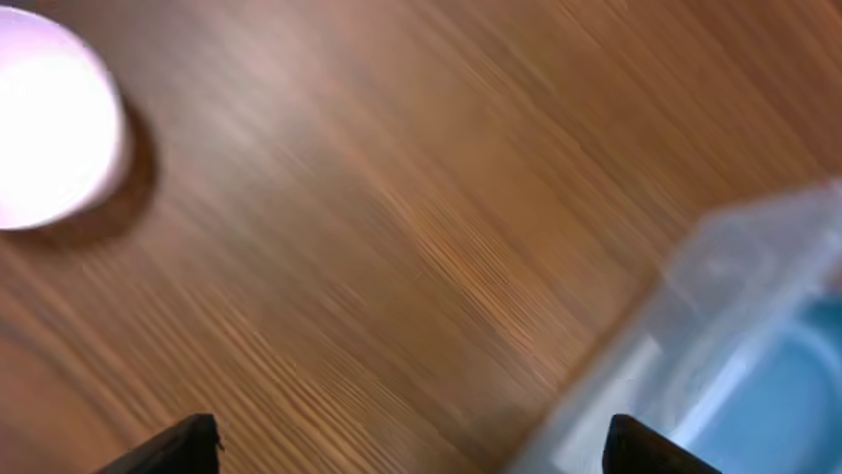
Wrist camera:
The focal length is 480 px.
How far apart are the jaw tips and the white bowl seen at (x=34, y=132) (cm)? That's about 33.9 cm.
